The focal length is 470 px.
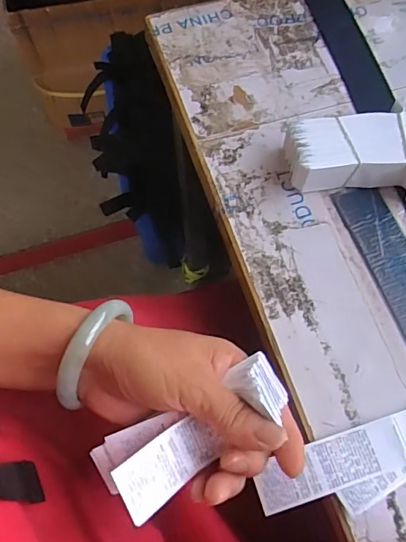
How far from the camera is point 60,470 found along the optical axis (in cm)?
30.0

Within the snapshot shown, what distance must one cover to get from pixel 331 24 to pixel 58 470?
456 mm

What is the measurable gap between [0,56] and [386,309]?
146.2 cm

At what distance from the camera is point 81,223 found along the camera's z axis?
3.836 feet

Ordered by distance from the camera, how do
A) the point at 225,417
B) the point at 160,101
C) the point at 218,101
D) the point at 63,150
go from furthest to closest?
the point at 63,150, the point at 160,101, the point at 218,101, the point at 225,417

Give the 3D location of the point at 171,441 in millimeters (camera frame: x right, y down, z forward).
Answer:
(-17, 95, 265)

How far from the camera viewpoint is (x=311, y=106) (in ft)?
1.33

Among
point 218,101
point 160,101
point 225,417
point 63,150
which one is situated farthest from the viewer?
point 63,150

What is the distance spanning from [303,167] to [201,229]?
40.7cm

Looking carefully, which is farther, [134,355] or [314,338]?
[314,338]

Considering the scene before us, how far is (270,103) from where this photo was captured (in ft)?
1.33

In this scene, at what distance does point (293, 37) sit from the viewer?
433 millimetres

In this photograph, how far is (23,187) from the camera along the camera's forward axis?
121.2 centimetres

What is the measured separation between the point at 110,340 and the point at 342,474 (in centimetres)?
16.8

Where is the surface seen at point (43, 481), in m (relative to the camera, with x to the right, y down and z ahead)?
(-0.095, 0.126, 0.288)

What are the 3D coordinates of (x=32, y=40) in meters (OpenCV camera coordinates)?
(-0.354, -0.478, 0.952)

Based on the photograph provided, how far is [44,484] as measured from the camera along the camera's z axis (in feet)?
0.94

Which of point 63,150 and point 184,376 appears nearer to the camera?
point 184,376

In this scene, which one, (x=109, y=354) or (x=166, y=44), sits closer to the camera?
(x=109, y=354)

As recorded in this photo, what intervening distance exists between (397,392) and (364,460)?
0.169 feet

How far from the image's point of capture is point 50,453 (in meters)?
0.30

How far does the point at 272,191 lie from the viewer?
1.233ft

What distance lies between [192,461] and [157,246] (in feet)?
2.19
